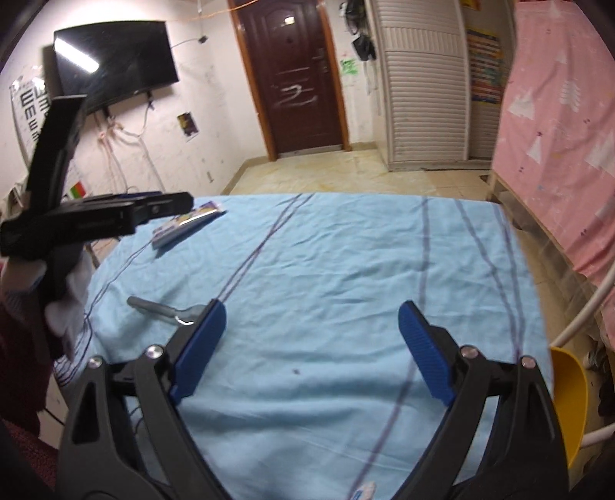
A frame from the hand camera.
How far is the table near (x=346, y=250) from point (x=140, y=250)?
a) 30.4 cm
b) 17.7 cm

a) 30.4 cm

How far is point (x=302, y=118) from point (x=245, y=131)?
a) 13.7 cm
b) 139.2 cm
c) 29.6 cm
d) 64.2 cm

d) 64.2 cm

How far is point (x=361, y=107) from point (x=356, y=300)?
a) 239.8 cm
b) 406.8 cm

a) 239.8 cm

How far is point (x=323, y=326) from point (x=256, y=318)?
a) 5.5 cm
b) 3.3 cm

a) 5.5 cm

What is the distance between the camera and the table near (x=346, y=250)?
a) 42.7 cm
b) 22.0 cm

b) 22.0 cm

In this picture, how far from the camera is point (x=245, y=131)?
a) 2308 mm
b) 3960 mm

a) 2308 mm

